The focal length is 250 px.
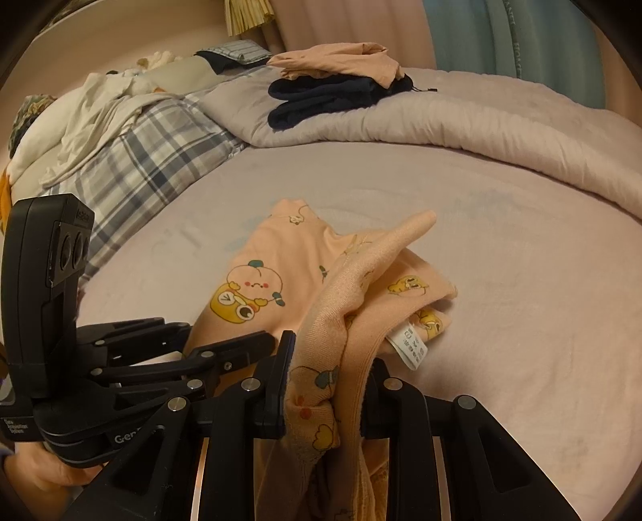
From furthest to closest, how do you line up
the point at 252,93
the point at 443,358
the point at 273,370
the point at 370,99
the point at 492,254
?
the point at 252,93 > the point at 370,99 > the point at 492,254 > the point at 443,358 > the point at 273,370

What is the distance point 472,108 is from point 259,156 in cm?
37.2

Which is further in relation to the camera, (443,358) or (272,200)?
(272,200)

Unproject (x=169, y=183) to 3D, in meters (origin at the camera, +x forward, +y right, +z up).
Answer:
(0.383, -0.285, 0.169)

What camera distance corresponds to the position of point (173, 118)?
1.226 ft

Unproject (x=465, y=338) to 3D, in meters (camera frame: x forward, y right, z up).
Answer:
(0.116, 0.084, -0.038)

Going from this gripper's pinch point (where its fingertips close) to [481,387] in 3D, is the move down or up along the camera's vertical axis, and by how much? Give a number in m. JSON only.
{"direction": "down", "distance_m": 0.027}

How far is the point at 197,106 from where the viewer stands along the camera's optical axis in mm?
440

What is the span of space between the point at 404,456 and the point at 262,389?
5.0cm

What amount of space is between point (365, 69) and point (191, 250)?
0.370 metres

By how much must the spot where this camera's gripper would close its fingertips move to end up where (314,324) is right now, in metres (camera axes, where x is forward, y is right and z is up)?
(-0.044, -0.002, 0.018)

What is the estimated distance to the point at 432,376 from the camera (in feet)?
0.365

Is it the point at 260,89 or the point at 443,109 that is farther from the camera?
the point at 260,89

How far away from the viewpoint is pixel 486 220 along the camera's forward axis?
170mm

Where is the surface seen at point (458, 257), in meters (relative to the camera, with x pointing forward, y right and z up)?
(0.153, 0.100, 0.010)

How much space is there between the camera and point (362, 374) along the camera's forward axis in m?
0.078

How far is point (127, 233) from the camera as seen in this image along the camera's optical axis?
1.159ft

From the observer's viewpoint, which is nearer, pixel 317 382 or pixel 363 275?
pixel 317 382

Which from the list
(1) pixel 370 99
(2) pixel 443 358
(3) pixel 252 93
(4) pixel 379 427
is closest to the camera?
(4) pixel 379 427

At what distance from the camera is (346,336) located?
0.088m

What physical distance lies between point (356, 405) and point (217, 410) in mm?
45

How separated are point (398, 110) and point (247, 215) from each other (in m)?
0.257

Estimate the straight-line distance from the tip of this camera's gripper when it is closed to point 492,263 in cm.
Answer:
13.0

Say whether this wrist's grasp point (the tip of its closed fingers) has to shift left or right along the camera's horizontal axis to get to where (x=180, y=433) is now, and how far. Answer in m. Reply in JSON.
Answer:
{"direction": "left", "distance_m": 0.040}

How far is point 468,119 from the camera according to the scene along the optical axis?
8.66 inches

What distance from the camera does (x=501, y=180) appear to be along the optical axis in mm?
201

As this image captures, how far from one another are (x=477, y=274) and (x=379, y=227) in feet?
0.295
